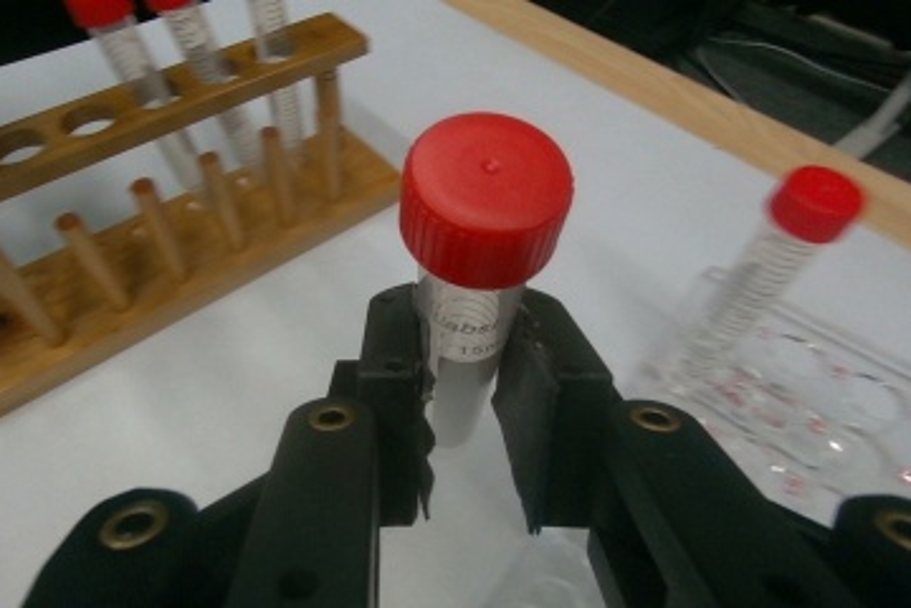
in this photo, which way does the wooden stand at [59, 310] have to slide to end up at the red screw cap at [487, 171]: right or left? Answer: Right
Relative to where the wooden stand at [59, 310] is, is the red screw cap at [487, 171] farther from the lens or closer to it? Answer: Closer
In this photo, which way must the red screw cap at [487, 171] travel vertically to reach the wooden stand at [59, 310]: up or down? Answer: Down
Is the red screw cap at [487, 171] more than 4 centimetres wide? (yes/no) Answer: No
